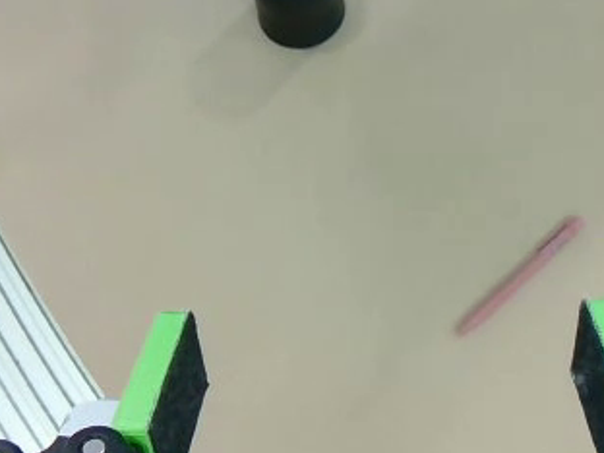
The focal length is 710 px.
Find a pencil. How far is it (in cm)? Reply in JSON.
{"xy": [573, 223], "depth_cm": 57.5}
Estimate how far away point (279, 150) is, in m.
0.61
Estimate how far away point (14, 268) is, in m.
0.70
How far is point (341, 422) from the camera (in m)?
0.52
